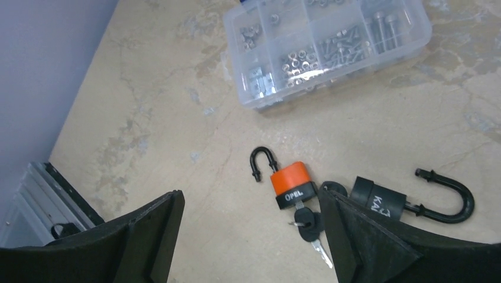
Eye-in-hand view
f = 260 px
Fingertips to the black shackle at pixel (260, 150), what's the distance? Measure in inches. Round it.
7 inches

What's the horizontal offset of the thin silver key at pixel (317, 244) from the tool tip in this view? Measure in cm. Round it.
7 centimetres right

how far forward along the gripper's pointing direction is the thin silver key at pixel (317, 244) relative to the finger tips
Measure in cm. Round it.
3 centimetres

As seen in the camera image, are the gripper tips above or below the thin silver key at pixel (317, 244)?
above

